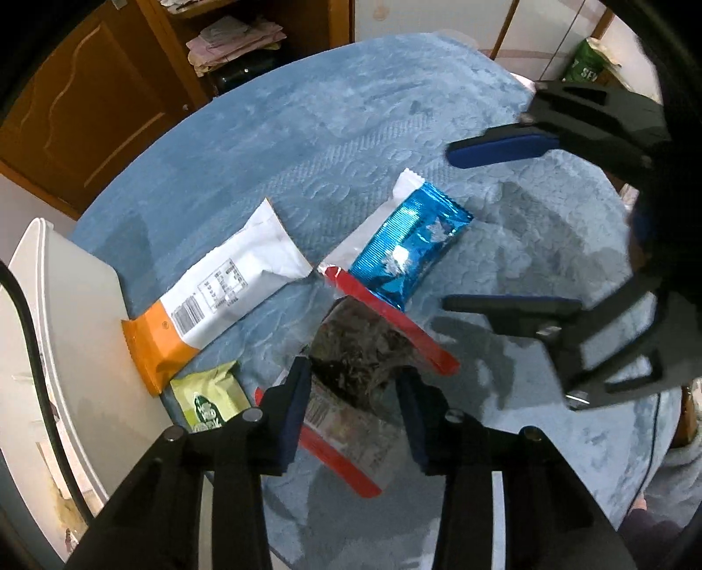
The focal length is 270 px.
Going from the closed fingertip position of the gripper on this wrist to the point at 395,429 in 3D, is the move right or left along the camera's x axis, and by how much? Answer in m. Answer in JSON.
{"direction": "right", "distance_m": 0.022}

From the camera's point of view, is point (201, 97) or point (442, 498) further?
point (201, 97)

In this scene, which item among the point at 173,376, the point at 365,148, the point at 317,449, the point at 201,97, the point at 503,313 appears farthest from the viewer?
the point at 201,97

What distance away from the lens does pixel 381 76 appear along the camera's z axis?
0.18 meters

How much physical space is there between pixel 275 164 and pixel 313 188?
0.04 metres

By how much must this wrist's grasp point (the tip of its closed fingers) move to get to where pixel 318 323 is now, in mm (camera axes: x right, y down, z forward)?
(-16, -21, 15)

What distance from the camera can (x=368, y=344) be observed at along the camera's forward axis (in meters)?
0.10

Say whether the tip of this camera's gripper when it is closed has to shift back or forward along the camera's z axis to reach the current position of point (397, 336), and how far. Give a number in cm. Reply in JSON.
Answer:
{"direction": "back", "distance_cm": 2.8}

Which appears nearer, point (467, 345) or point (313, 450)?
point (313, 450)

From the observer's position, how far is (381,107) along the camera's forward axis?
173mm

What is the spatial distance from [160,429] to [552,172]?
344mm

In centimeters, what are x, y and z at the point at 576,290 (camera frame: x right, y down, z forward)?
(17.0, -0.5, 14.8)

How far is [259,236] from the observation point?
0.450 ft

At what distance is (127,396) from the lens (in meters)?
0.10

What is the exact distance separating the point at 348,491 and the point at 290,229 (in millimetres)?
160

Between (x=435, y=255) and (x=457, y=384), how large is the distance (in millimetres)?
73

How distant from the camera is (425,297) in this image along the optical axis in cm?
14.8

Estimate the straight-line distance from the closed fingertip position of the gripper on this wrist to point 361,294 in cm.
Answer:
3.7

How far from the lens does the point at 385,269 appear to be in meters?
0.13

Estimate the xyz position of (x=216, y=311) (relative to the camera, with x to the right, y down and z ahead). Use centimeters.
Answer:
(-6.9, 0.7, 12.9)

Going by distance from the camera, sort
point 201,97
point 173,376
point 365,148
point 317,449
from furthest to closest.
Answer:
point 201,97 → point 365,148 → point 173,376 → point 317,449

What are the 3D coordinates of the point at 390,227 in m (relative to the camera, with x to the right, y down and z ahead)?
(0.021, -0.036, 0.132)

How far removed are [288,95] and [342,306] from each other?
191 millimetres

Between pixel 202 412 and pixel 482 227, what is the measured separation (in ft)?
0.66

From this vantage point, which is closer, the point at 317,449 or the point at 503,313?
the point at 503,313

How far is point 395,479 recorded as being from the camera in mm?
130

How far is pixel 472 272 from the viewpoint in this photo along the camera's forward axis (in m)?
0.15
